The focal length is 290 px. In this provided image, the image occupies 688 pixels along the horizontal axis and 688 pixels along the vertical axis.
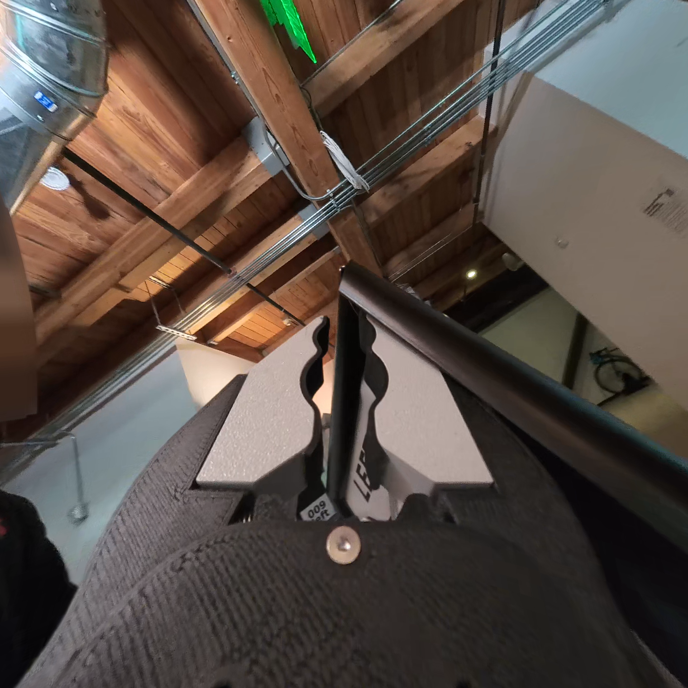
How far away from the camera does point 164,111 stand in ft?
5.90

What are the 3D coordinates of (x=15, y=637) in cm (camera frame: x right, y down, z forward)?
(-28.7, 25.6, 25.2)

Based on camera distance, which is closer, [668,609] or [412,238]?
[668,609]

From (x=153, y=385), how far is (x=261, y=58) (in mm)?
2587

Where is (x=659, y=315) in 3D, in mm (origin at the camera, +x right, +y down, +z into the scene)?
(2756, -249, 2522)

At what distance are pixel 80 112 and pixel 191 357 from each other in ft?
6.93

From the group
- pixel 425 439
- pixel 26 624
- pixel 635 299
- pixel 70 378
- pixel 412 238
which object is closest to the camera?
pixel 425 439

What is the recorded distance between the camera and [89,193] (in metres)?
1.94

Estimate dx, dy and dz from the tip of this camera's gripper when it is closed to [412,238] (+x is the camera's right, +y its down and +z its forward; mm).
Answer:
(997, -1510, 4018)

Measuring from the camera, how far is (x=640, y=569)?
75 millimetres

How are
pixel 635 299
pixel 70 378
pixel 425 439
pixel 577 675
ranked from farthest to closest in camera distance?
pixel 70 378 → pixel 635 299 → pixel 425 439 → pixel 577 675

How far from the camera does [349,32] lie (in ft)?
6.35

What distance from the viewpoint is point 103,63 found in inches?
40.54

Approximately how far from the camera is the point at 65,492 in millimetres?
2688

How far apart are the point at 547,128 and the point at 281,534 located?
134.65 inches

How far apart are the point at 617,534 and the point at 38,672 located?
0.12 meters

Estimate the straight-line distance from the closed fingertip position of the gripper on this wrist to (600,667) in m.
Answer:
0.13

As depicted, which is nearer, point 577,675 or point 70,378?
point 577,675

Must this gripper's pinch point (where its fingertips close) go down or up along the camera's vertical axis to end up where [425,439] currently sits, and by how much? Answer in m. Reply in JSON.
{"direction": "down", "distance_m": 0.038}

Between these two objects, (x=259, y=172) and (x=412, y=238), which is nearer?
(x=259, y=172)

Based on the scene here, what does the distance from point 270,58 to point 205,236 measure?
1.55m

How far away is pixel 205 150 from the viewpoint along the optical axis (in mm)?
2074

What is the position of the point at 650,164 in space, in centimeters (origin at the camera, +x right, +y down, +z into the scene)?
(201.6, -118.3, 190.0)

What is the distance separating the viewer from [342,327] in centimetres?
14.9

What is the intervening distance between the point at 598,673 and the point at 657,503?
0.04 m

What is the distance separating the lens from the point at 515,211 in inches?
133.51

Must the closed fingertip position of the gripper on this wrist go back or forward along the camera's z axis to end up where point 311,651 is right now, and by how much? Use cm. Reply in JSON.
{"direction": "back", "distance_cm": 11.4}
